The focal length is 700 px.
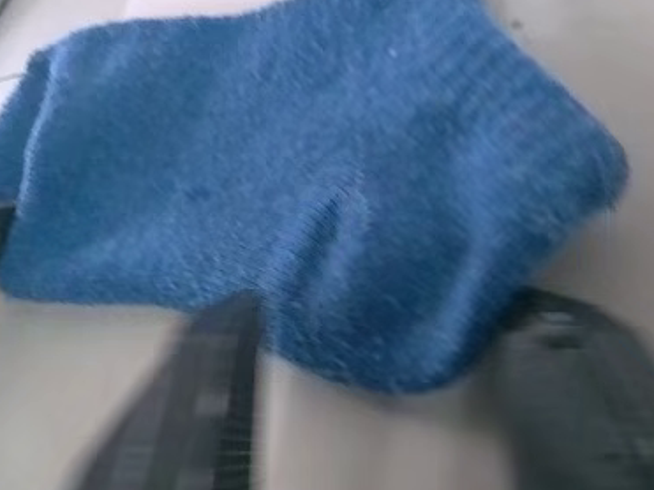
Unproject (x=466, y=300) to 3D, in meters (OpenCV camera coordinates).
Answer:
(0.018, 0.007, 0.091)

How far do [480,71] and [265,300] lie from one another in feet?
0.161

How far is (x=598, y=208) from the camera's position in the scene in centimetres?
9.1

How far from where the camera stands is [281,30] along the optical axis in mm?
146

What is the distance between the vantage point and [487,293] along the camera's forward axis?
0.294ft

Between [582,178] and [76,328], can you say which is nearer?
[582,178]

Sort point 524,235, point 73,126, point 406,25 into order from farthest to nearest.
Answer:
1. point 73,126
2. point 406,25
3. point 524,235

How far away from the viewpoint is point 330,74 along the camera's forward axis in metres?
0.133

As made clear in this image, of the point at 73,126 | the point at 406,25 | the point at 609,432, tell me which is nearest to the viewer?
the point at 609,432

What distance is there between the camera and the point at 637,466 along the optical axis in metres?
0.063

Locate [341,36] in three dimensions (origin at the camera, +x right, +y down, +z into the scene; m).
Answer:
(0.003, -0.041, 0.135)

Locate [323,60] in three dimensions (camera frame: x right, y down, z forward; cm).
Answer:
(-0.1, -3.6, 13.6)

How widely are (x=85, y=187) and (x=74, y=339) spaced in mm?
35

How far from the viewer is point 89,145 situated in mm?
158

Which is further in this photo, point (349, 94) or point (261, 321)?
point (349, 94)

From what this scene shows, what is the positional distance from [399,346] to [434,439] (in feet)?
0.050

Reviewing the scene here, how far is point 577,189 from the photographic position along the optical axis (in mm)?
89

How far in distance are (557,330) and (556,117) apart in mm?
33

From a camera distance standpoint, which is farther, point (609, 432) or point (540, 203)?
point (540, 203)

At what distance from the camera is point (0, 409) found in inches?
6.25

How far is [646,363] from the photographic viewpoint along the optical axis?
0.238ft

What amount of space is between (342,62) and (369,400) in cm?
6.5
